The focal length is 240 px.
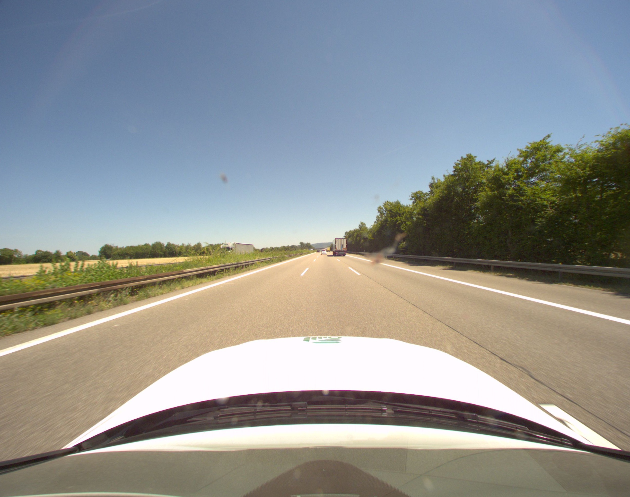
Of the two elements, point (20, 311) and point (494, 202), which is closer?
point (20, 311)

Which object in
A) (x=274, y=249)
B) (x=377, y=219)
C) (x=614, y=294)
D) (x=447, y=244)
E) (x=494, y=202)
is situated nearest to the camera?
(x=614, y=294)

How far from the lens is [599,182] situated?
33.8 ft

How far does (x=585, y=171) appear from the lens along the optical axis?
1061cm

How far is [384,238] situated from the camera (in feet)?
152

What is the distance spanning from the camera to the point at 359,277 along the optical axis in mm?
12381

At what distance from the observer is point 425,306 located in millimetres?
6085

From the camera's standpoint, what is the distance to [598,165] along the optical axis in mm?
9851

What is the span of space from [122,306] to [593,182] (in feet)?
60.6

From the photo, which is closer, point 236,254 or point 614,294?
point 614,294

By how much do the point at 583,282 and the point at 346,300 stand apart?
11054mm

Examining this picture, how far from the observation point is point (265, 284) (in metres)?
10.6

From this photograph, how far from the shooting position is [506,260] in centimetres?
1539

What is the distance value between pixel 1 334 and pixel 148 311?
227cm

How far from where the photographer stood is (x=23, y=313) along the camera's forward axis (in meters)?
4.80

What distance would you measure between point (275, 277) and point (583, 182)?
1561 cm

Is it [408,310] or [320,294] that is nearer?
[408,310]

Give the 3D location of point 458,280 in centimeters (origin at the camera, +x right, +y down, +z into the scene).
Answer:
(641, 150, 1086)

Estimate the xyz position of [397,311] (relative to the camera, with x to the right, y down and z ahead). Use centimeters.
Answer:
(186, 153, 563)

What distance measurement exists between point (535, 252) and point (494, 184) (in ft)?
16.8

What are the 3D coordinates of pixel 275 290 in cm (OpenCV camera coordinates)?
(-171, 165, 906)

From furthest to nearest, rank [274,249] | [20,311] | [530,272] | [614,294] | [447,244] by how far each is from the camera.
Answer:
1. [274,249]
2. [447,244]
3. [530,272]
4. [614,294]
5. [20,311]

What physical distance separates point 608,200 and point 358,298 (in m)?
12.9
